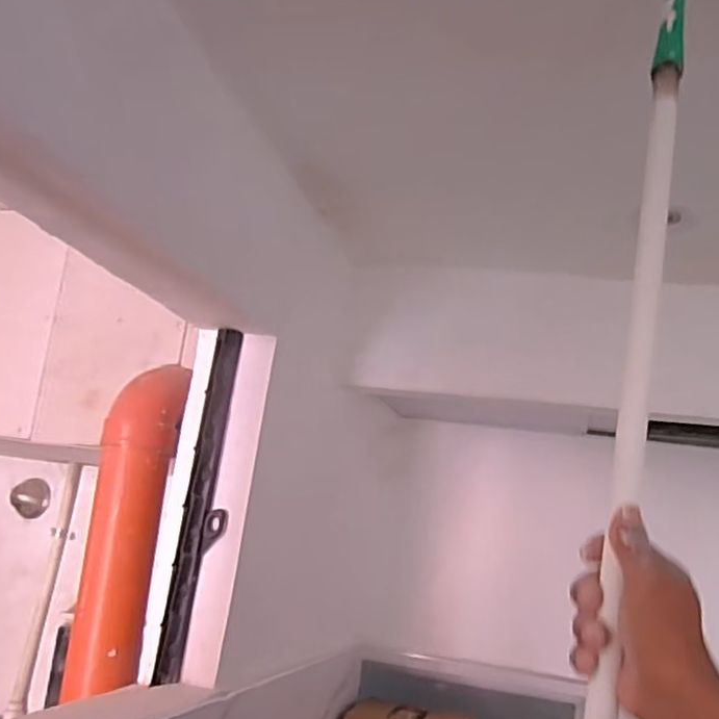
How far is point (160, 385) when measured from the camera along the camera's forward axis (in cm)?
121.4

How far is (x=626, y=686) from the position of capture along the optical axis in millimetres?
341

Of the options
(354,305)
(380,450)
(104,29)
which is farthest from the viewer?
(380,450)

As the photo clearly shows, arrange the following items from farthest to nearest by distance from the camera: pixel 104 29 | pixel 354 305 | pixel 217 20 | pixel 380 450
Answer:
pixel 380 450 → pixel 354 305 → pixel 217 20 → pixel 104 29

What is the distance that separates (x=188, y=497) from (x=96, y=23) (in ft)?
2.029

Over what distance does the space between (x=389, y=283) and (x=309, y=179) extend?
9.05 inches

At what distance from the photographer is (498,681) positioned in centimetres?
146.9

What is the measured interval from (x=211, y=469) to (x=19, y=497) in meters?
1.337

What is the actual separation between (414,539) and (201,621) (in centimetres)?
69.8

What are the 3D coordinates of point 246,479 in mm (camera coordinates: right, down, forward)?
(-176, 203, 1062)

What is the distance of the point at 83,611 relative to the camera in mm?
1085

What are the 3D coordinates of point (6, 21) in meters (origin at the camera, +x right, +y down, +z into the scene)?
(-0.297, -0.278, 0.667)

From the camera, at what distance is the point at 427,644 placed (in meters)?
1.528

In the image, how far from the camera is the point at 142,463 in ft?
3.861

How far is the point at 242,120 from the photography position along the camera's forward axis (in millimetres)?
949

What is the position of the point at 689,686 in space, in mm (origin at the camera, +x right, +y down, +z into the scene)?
(180, 178, 315)

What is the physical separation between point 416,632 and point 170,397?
83.6 centimetres

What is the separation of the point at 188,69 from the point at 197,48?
0.084ft

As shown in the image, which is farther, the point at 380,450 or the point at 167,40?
the point at 380,450

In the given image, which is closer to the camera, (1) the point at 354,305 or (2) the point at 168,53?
(2) the point at 168,53

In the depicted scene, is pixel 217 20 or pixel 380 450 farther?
pixel 380 450

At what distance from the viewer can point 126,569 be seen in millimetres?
1120

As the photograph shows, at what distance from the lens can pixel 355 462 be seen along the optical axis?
1.501 meters
